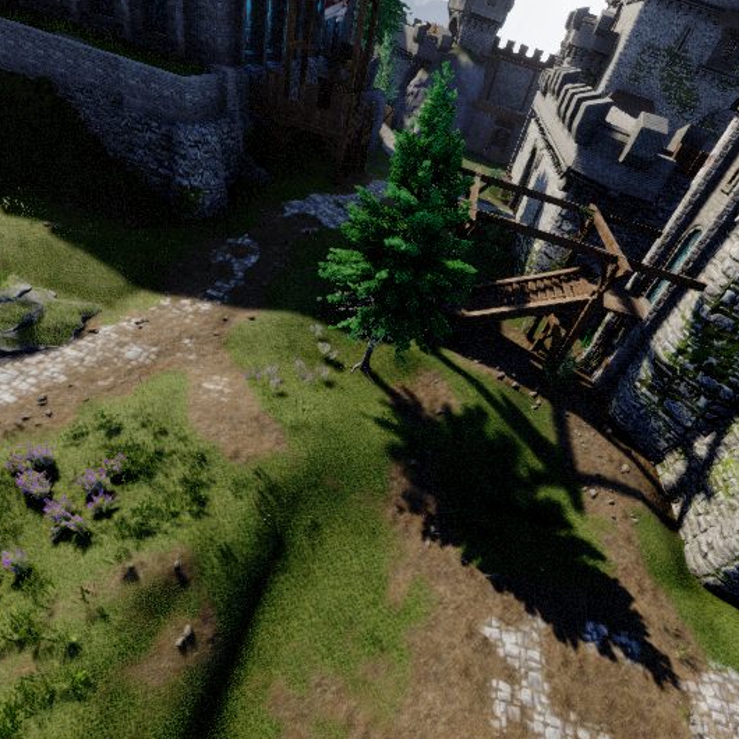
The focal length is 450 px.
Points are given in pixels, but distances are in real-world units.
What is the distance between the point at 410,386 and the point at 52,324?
1439cm

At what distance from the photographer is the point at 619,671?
12.1 m

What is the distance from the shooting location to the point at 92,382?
55.7 feet

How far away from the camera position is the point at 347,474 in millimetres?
15274

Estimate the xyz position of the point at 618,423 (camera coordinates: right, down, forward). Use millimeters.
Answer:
(11642, 2513, 20119)

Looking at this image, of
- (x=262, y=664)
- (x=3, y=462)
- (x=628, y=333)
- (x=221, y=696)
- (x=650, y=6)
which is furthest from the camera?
(x=650, y=6)

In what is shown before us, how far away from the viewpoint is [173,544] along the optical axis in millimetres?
11660

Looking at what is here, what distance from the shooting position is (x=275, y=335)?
20059 millimetres

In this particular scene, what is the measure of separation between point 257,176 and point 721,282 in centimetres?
2426

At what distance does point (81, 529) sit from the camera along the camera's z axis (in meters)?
11.9

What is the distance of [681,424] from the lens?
18.0 meters

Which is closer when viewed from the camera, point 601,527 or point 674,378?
point 601,527

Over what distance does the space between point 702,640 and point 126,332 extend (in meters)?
23.3

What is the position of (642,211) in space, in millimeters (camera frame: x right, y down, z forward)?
(15143, -8749, 23938)

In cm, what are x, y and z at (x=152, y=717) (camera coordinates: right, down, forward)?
(-441, 713, 935)

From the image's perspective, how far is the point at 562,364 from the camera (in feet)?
66.0

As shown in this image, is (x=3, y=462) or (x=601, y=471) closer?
(x=3, y=462)

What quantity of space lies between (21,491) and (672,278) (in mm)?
22920

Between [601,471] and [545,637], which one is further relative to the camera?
[601,471]

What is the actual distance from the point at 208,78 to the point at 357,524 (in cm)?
2303

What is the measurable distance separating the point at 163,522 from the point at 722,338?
1997 centimetres

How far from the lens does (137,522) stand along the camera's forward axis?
1183cm

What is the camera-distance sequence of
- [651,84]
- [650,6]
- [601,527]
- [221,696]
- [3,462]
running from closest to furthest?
[221,696]
[3,462]
[601,527]
[650,6]
[651,84]
